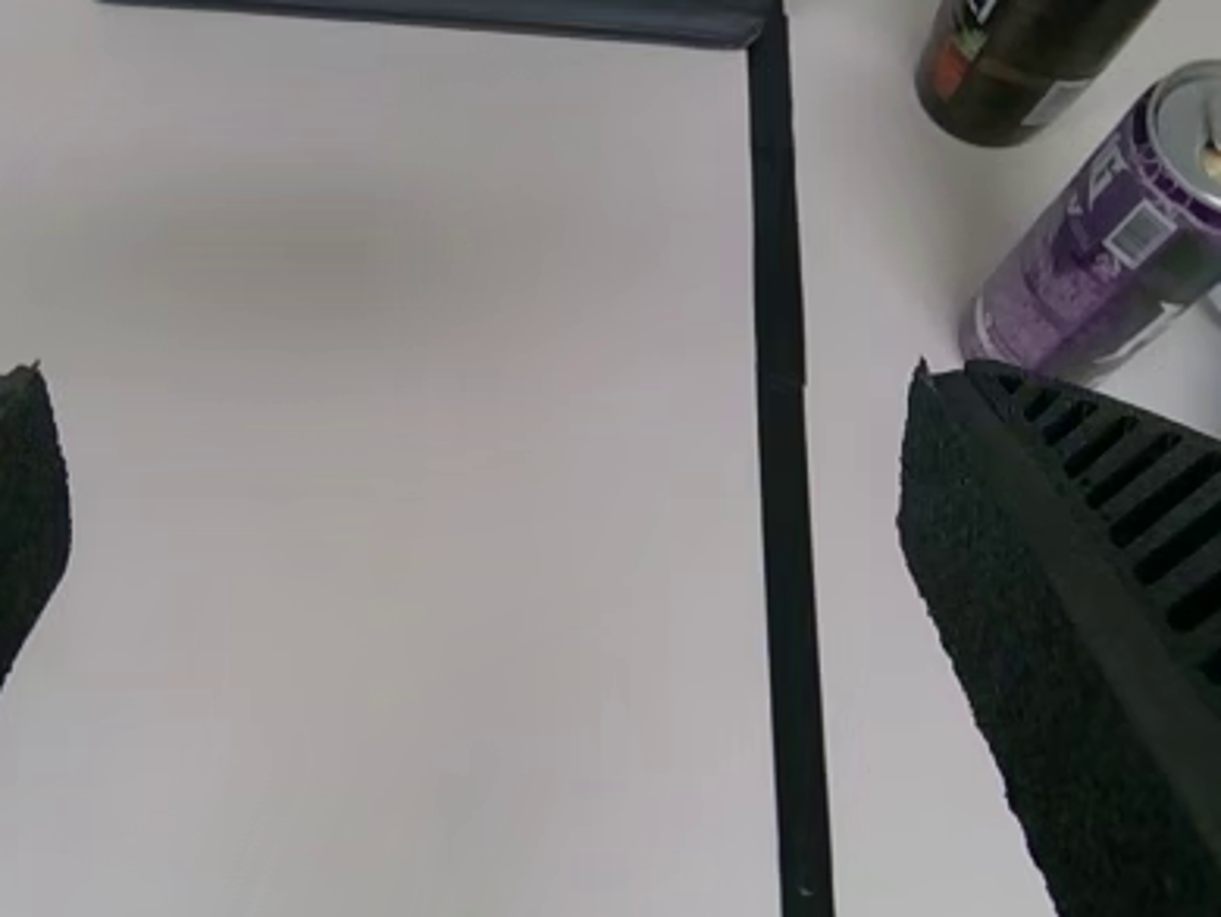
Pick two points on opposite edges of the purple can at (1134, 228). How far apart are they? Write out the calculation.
Actual span ≈ 5.2 cm
Edge pixels: (1079, 173), (1201, 295)
Apparent span = sqrt((1201 - 1079)^2 + (295 - 173)^2) = 173 px
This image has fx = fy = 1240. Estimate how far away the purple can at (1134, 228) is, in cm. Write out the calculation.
Depth = focal length * actual span / apparent span = 1240 * 5.2 / 173 = 37.3 cm
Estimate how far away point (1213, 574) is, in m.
0.080
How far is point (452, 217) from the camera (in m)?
0.498
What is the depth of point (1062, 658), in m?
0.080
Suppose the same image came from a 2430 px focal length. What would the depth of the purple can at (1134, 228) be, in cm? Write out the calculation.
Depth = focal length * actual span / apparent span = 2430 * 5.2 / 173 = 73.0 cm
